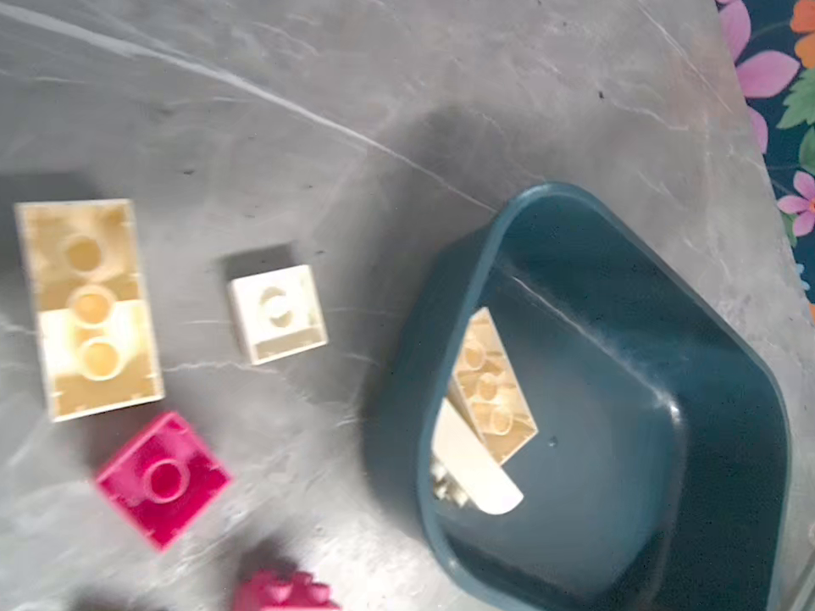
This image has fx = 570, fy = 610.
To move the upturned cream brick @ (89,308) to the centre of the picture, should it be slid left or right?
Right
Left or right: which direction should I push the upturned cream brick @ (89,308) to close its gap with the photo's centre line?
Right
